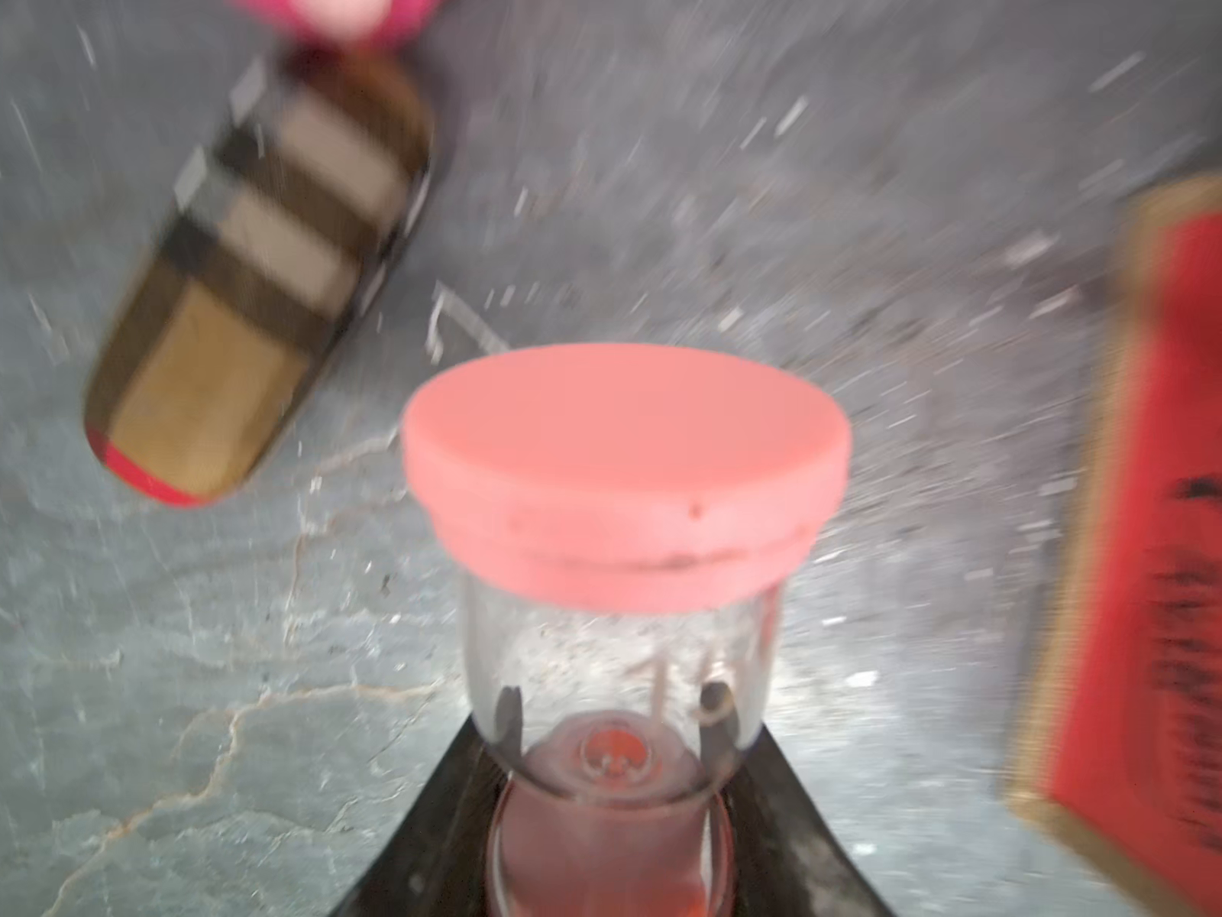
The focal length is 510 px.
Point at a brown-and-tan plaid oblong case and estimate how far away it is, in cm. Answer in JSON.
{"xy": [301, 202], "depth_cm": 16.0}
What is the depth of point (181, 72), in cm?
19.1
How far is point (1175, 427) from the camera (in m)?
0.189
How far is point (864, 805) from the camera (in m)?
0.221
